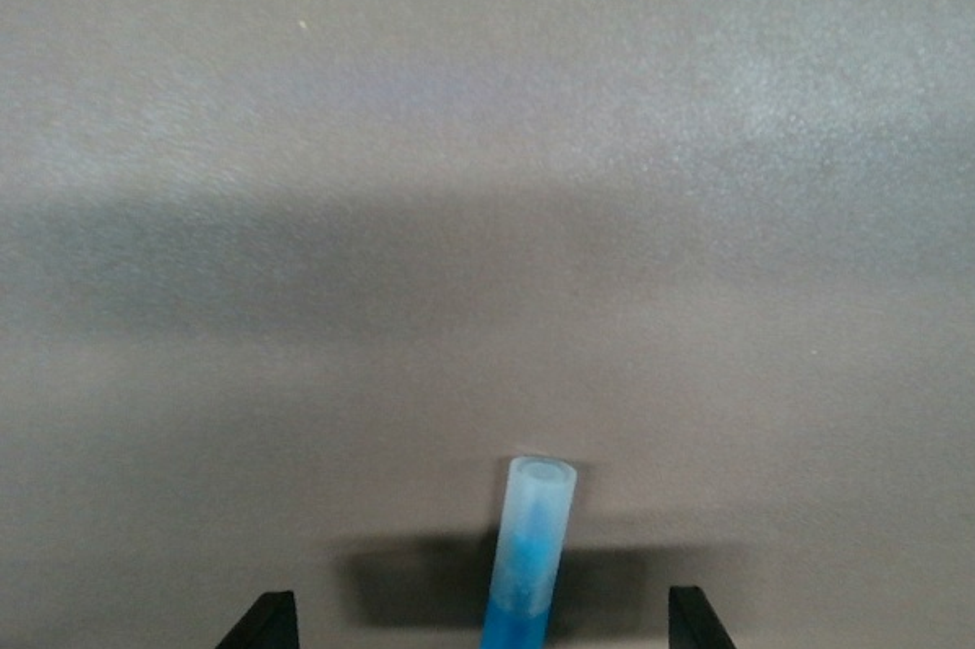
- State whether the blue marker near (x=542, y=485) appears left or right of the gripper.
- right
